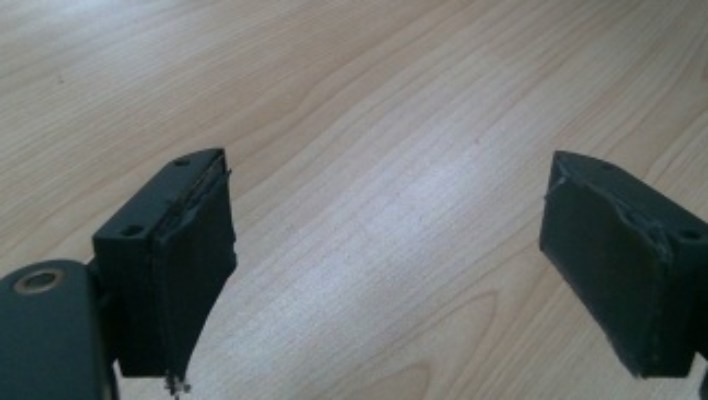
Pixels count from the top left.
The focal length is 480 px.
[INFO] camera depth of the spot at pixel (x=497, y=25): 26.3cm.
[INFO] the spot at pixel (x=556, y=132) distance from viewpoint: 22.7cm.
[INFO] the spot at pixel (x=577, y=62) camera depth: 25.2cm.
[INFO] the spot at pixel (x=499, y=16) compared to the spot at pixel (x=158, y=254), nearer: The spot at pixel (x=158, y=254).
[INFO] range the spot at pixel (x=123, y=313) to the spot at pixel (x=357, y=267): 12.1cm.
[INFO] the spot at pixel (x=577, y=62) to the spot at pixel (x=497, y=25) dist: 4.8cm.
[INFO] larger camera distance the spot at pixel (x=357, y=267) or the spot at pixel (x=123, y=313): The spot at pixel (x=357, y=267).
